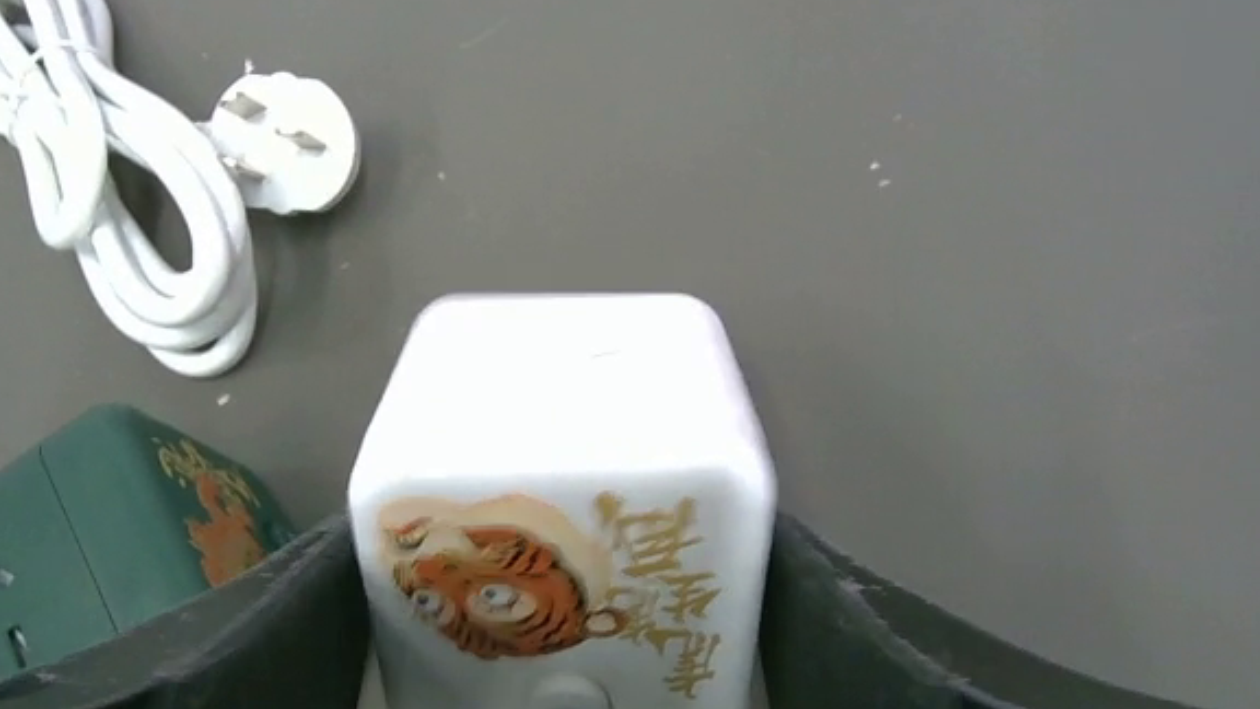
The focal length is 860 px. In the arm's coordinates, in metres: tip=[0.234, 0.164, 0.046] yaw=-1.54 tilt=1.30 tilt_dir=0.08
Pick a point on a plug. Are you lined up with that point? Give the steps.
Plug: pixel (283, 130)
Where the gripper would land if lowered vertically: (564, 526)
Offset right in the image ~ -0.072 m
Offset up in the image ~ 0.104 m
Image right, in the arm's axes = (cos(yaw), sin(yaw)) = (cos(-1.54), sin(-1.54)) = (0.031, -1.000)
Image up, in the arm's axes = (-sin(yaw), cos(yaw)) = (1.000, 0.031)
Move = offset right * image right + offset up * image up = -0.072 * (0.031, -1.000) + 0.104 * (1.000, 0.031) = (0.102, 0.075) m
Target = tip + move = (0.234, 0.164) + (0.102, 0.075) = (0.336, 0.239) m
Distance to move = sqrt(0.102**2 + 0.075**2) = 0.127 m
Lined up (within 0.02 m)? 0.127 >= 0.02, so no
